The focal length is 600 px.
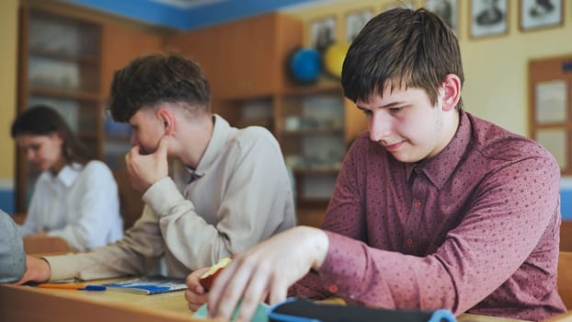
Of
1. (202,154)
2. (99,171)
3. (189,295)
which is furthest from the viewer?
(99,171)

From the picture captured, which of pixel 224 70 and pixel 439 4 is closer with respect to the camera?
pixel 439 4

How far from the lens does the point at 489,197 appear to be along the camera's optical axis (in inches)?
38.5

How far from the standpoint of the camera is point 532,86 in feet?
14.2

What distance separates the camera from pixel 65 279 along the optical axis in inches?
55.0

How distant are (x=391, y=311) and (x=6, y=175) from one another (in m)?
5.06

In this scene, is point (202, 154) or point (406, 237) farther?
point (202, 154)

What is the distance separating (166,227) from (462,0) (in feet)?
13.1

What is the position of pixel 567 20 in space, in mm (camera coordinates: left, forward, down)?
(-1979, 4238, -985)

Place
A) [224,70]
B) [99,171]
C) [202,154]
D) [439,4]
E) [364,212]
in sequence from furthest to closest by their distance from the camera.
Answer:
[224,70], [439,4], [99,171], [202,154], [364,212]

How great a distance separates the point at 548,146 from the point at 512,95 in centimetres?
46

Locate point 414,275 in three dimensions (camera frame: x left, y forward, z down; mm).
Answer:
(-174, 817, 155)

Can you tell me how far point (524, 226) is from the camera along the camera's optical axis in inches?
36.9

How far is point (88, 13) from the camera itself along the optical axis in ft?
19.1

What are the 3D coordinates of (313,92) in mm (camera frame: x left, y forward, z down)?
(-239, 5328, -605)

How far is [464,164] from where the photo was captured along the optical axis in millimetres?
1135

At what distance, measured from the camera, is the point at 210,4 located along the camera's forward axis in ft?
21.3

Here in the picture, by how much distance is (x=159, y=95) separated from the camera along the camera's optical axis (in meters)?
1.65

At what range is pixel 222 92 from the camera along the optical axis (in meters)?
5.97

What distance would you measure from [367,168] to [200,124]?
1.93 ft

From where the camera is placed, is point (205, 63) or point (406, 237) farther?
point (205, 63)

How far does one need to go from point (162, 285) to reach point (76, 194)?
5.42 feet

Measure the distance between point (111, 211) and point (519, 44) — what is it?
3.21 m
